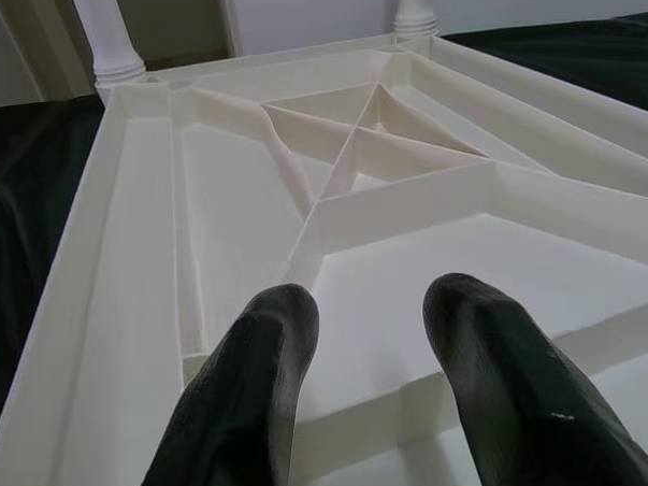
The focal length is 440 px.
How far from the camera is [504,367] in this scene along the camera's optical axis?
6.5 centimetres

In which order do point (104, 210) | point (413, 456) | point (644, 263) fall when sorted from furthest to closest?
point (104, 210), point (644, 263), point (413, 456)

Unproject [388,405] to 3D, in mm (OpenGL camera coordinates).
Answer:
(19, -48, -127)

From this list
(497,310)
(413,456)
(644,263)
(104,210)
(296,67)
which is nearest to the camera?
(497,310)

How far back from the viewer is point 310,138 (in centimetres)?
30.6

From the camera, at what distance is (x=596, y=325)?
0.139 meters

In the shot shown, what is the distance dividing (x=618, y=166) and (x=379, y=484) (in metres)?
0.208

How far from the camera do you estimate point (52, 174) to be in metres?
0.333

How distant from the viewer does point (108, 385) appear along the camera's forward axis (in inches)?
6.67

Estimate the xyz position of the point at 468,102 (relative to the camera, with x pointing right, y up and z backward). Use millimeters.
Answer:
(118, 114, -351)

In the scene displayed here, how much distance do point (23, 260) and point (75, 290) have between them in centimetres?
6.3

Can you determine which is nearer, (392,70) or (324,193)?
(324,193)

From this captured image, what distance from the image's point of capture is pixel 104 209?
0.894 feet

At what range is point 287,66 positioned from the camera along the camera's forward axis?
16.19 inches

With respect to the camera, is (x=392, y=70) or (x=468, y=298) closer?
(x=468, y=298)

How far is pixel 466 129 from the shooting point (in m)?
0.344

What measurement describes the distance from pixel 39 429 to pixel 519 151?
309 millimetres

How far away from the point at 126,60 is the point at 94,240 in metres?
0.255

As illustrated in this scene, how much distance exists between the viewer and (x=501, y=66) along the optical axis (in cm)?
36.8

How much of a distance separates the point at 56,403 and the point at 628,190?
282mm

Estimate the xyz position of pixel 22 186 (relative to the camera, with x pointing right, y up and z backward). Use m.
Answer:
(-0.221, 0.041, -0.321)

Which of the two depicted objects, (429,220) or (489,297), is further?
(429,220)

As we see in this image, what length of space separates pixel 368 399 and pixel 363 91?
0.269 meters
